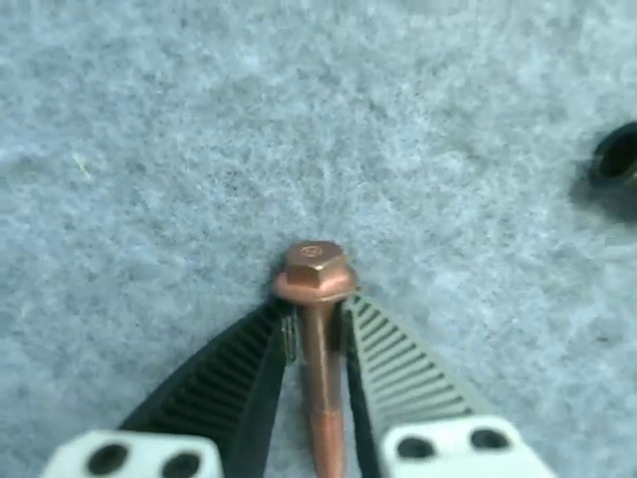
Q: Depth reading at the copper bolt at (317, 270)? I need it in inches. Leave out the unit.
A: 4.2
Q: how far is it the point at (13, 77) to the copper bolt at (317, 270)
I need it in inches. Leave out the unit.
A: 3.1
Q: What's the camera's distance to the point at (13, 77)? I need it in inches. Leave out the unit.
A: 3.9
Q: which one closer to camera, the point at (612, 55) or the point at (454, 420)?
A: point at (454, 420)
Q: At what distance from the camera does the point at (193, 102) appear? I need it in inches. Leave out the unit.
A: 4.1
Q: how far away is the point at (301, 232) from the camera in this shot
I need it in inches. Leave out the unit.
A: 4.5
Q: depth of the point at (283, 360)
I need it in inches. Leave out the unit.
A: 4.4
